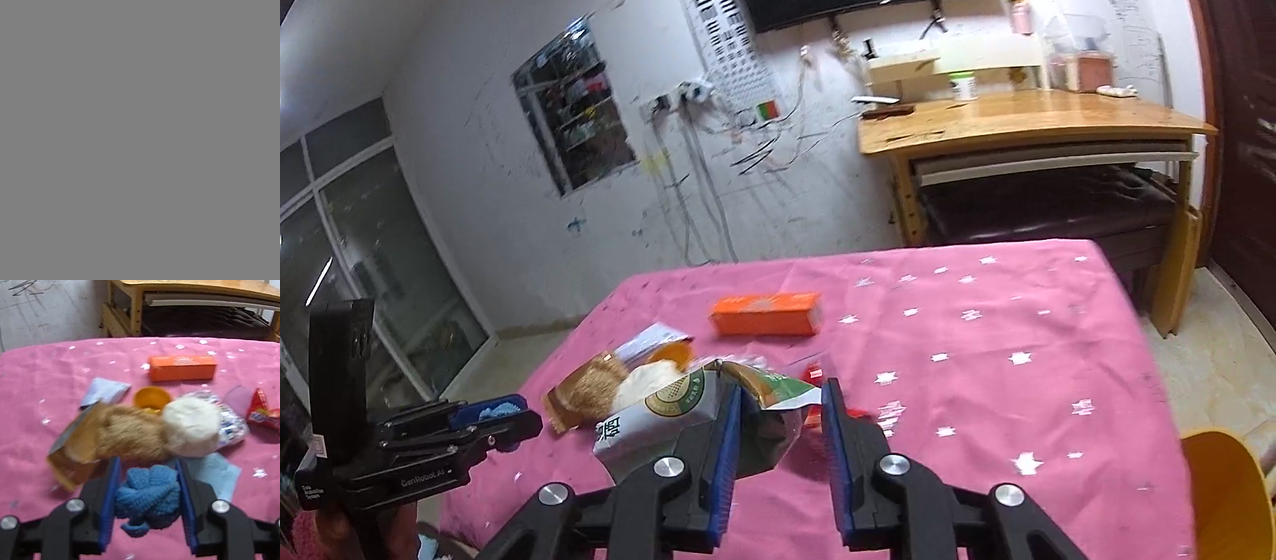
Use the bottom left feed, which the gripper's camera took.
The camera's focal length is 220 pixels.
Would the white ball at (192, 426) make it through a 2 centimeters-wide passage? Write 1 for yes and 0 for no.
0
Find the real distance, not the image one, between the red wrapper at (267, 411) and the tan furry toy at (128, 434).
Around 16 centimeters.
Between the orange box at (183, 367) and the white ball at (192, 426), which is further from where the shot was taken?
The orange box is more distant.
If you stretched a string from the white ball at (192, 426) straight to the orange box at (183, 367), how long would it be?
Estimated: 13 centimeters.
